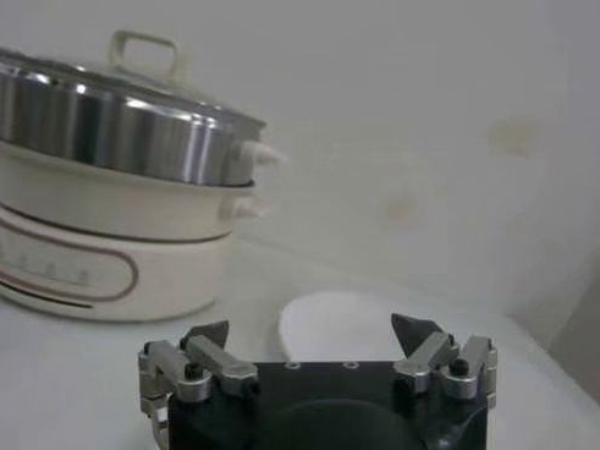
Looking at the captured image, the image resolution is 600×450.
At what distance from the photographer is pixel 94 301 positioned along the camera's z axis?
0.37 metres

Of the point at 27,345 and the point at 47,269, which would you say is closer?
the point at 27,345

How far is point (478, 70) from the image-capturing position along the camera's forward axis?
714 mm

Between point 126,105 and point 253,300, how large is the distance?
0.29m

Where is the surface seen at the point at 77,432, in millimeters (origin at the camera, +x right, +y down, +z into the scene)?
(-146, 136, 256)

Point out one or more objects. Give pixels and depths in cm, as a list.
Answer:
- steamer [115,184]: 34.3 cm

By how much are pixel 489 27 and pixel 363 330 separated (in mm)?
568

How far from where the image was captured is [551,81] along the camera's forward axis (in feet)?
2.32

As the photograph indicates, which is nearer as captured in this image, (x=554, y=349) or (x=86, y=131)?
(x=86, y=131)

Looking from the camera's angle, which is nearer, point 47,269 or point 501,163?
point 47,269

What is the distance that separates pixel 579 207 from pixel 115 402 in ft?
2.64

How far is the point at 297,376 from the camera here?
0.514 ft

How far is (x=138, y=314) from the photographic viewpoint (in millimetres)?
389

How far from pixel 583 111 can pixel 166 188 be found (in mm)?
729

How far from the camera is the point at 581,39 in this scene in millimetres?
692

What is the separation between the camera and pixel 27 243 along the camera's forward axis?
13.99 inches

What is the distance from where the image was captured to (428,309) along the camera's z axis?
68.9cm

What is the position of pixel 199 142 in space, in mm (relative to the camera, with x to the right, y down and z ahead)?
(-92, -76, 370)
